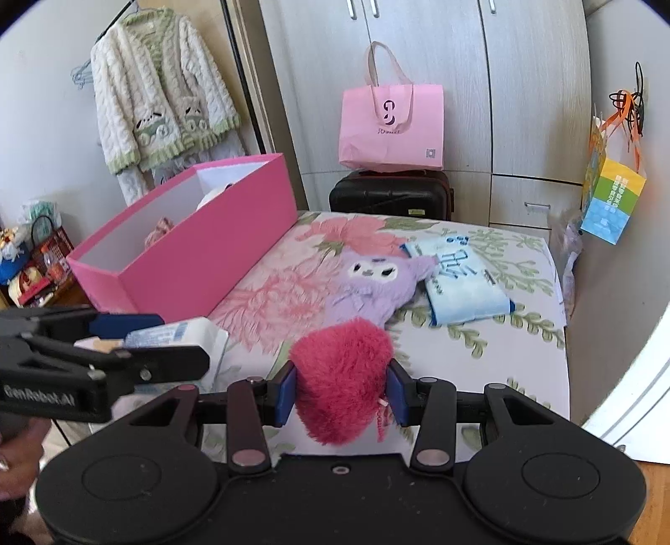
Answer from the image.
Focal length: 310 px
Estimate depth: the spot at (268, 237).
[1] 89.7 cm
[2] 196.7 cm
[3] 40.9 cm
3
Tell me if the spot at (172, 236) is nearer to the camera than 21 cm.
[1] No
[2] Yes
1
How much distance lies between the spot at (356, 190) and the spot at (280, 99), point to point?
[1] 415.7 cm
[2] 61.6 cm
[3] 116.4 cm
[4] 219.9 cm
2
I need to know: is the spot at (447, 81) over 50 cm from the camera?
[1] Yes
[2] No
1
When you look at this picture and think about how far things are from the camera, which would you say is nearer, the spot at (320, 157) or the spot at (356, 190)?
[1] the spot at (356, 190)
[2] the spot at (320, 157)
1
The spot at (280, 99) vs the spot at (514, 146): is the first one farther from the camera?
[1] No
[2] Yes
2
